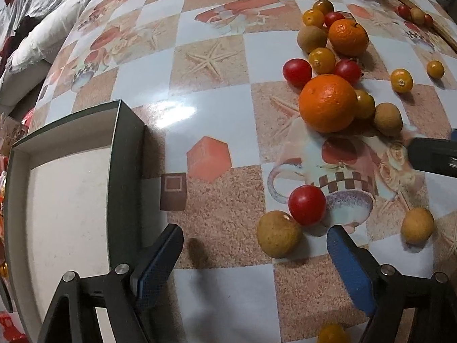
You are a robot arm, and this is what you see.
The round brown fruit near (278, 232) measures 2.4 centimetres across.
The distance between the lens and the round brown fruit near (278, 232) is 10.3 centimetres.
